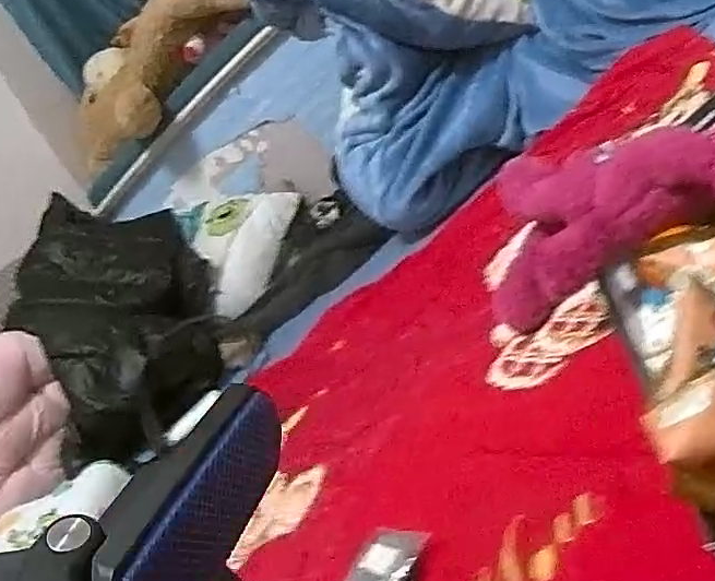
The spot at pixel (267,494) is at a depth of 64.4cm.
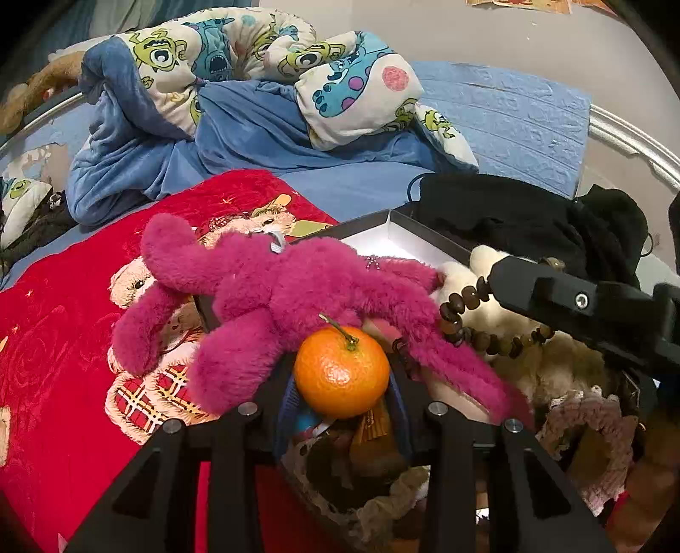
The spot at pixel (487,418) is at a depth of 9.7cm.
